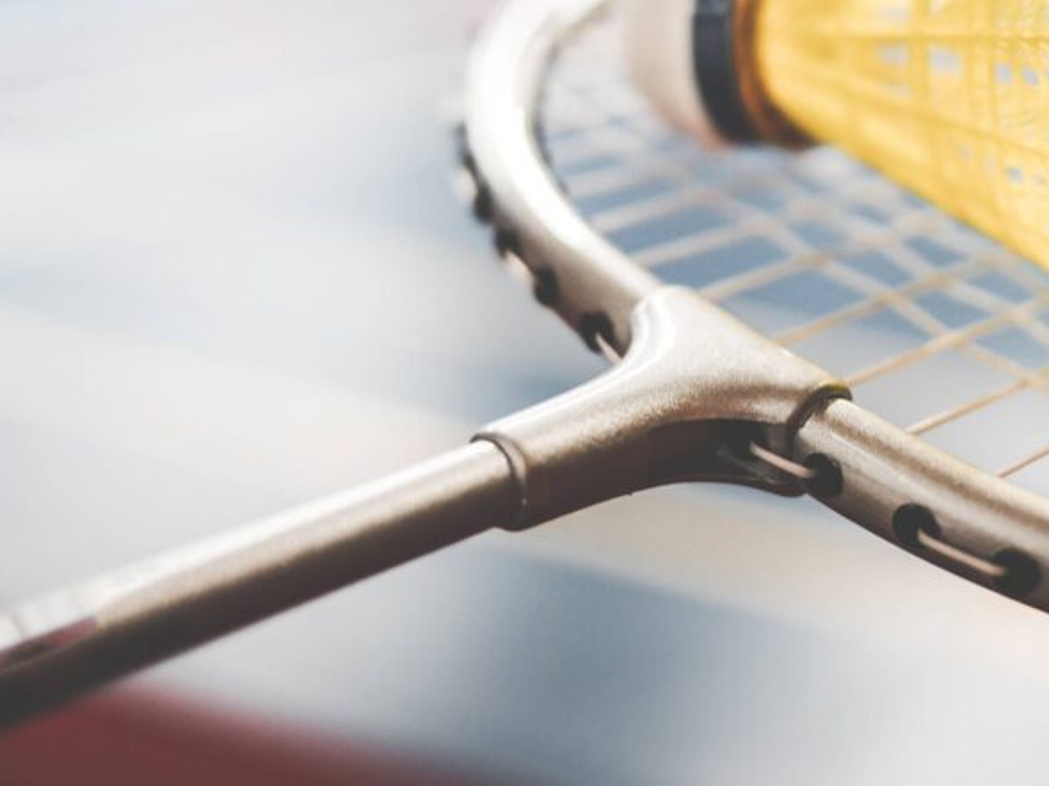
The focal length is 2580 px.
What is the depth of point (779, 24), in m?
0.289
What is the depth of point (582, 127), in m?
0.335
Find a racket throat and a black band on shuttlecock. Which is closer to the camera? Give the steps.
Racket throat: pixel (665, 415), depth ≈ 23.4 cm
Black band on shuttlecock: pixel (733, 34), depth ≈ 28.5 cm
Depths: 23.4 < 28.5
Closer to the camera: racket throat
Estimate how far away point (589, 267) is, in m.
0.255
